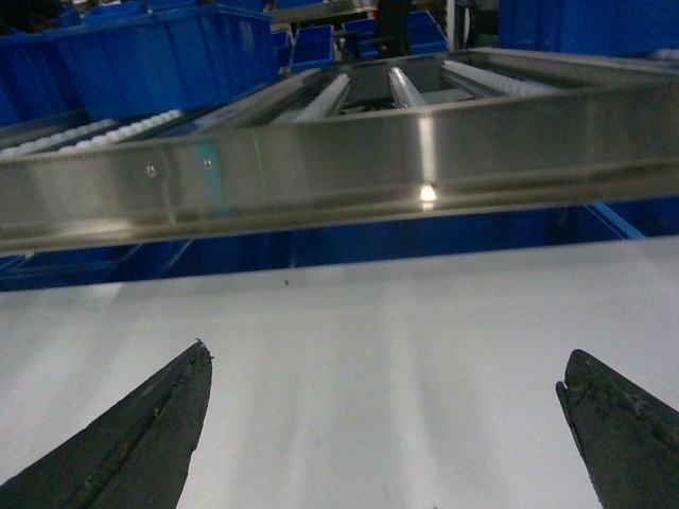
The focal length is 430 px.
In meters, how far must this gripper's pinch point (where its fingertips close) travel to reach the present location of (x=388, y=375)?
0.27

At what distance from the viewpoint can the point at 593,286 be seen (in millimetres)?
420

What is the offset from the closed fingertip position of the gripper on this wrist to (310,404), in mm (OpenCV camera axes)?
(-40, 93, 250)

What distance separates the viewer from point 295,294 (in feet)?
1.52

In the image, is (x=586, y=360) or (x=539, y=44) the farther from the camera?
(x=539, y=44)

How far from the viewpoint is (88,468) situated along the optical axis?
63 millimetres

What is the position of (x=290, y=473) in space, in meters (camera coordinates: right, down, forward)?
(-0.042, 0.151, 0.306)

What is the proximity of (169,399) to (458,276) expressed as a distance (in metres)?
0.41

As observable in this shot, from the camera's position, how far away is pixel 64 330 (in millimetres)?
474

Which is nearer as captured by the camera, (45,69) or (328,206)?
(328,206)

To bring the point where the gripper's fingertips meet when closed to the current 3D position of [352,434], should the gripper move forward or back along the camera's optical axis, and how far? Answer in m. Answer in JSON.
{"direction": "forward", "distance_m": 0.224}

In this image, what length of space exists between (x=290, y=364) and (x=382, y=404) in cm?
9.5

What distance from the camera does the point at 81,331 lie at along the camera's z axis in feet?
1.54

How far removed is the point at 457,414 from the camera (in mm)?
326

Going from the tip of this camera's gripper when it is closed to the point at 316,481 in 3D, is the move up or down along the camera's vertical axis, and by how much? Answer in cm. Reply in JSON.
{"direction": "down", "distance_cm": 13.1}

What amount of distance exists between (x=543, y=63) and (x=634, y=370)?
1.910 feet

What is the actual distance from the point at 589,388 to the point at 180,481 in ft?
0.31

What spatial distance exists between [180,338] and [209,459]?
0.15 m

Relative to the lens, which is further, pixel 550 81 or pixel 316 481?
pixel 550 81

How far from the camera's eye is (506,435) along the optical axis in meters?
0.31

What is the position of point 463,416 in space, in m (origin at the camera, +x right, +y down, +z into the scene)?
(0.087, 0.116, 0.324)

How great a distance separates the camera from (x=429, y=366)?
366 millimetres

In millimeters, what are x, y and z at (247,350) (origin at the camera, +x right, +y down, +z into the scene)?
(-96, 83, 409)

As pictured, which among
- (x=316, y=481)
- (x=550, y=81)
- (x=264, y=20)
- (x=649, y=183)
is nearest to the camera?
(x=316, y=481)

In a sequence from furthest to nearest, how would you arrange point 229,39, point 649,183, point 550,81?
1. point 229,39
2. point 550,81
3. point 649,183

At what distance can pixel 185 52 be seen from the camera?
821mm

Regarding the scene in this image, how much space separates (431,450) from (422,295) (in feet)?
0.55
